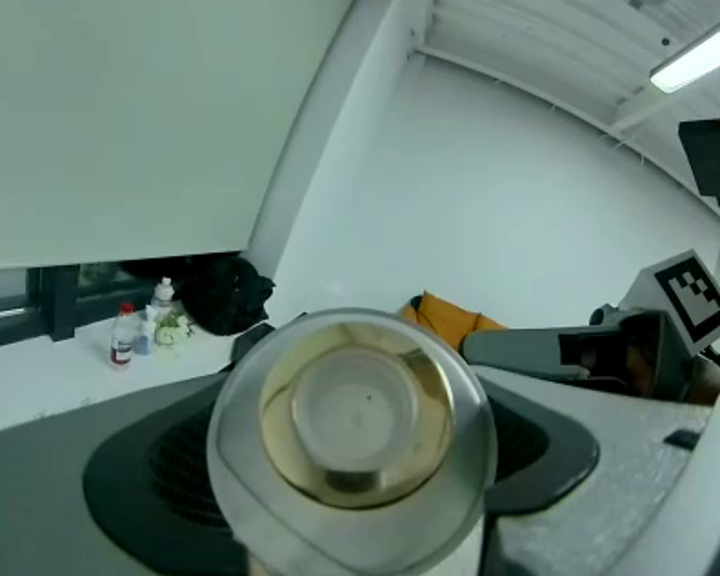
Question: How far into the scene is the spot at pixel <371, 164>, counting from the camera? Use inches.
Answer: 87.5 in

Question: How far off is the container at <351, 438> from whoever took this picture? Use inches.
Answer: 3.0 in

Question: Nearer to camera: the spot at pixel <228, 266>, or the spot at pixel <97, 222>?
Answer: the spot at pixel <97, 222>

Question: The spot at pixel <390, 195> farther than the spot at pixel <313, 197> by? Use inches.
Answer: 31.8 in

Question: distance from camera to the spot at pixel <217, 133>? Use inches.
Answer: 32.7 in

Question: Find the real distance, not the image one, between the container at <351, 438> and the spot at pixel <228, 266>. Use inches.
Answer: 50.9 in

